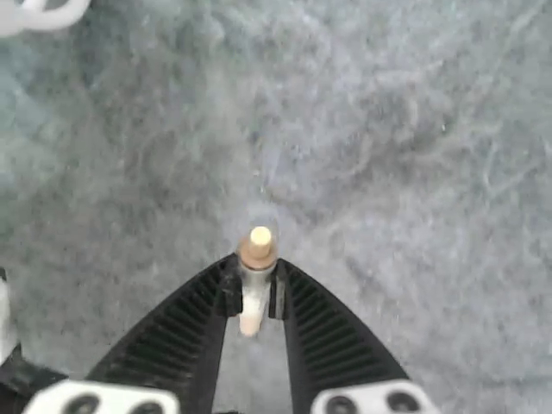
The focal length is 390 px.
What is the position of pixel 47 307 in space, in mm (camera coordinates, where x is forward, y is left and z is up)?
(221, 134, -57)

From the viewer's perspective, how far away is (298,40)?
155mm

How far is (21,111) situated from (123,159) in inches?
1.86

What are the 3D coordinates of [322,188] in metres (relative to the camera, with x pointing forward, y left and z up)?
(0.183, -0.018, 0.009)

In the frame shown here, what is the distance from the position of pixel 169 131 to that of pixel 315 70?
0.07m

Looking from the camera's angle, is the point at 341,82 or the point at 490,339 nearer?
the point at 341,82

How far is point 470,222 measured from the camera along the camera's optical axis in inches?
7.45

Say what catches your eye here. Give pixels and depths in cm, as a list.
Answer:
- pencil [256, 245]: 11.8 cm

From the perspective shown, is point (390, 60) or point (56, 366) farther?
point (56, 366)

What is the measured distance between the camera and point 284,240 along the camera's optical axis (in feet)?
0.64

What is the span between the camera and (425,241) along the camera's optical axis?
0.19m

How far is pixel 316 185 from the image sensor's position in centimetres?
18.3

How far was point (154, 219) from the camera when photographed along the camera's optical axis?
0.19 metres

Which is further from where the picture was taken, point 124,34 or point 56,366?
point 56,366

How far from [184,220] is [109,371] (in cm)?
11.5

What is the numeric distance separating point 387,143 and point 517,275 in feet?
0.33

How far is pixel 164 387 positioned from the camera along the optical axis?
81 millimetres

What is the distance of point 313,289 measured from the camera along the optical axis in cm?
11.9
